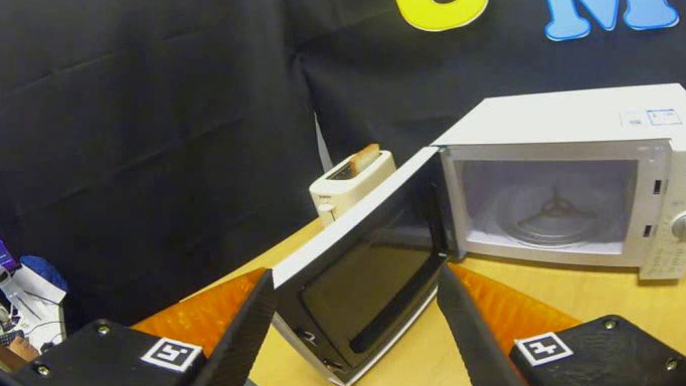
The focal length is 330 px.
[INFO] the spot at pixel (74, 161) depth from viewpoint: 709 mm
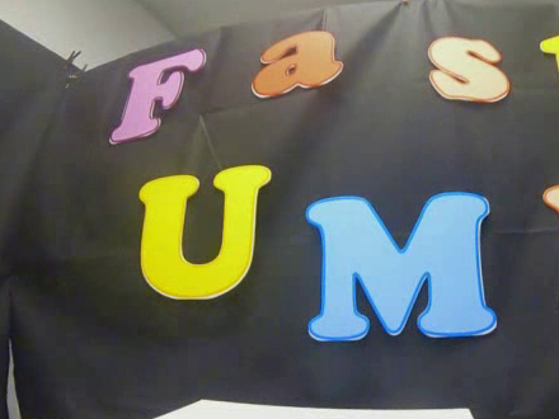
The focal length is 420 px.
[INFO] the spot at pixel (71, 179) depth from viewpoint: 1073 mm
